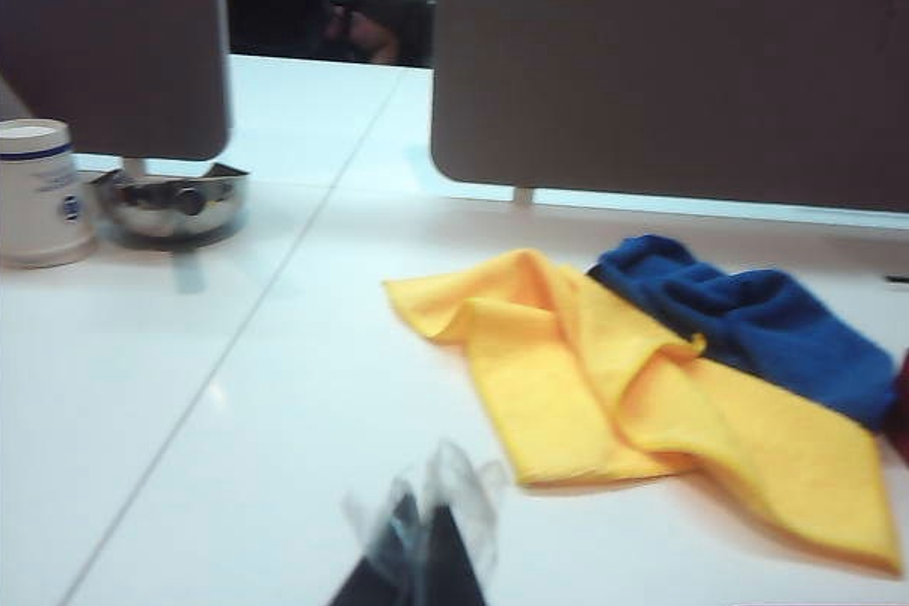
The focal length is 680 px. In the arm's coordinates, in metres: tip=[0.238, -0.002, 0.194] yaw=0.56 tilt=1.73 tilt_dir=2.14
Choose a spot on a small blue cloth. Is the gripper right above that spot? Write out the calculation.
Small blue cloth: pixel (746, 317)
Spot straight below the gripper: below the picture
Offset right in the picture ≈ 0.187 m
Offset up in the picture ≈ 0.348 m
Picture right, in the arm's axes = (cos(yaw), sin(yaw)) = (cos(0.56), sin(0.56)) = (0.847, 0.531)
Picture up, in the arm's axes = (-sin(yaw), cos(yaw)) = (-0.531, 0.847)
Move = offset right * picture right + offset up * picture up = 0.187 * (0.847, 0.531) + 0.348 * (-0.531, 0.847) = (-0.026, 0.394) m
Goal = tip + move = (0.238, -0.002) + (-0.026, 0.394) = (0.212, 0.392) m
Distance to move = sqrt((-0.026)^2 + 0.394^2) = 0.395 m
Lined up (within 0.02 m)? 0.395 >= 0.02, so no
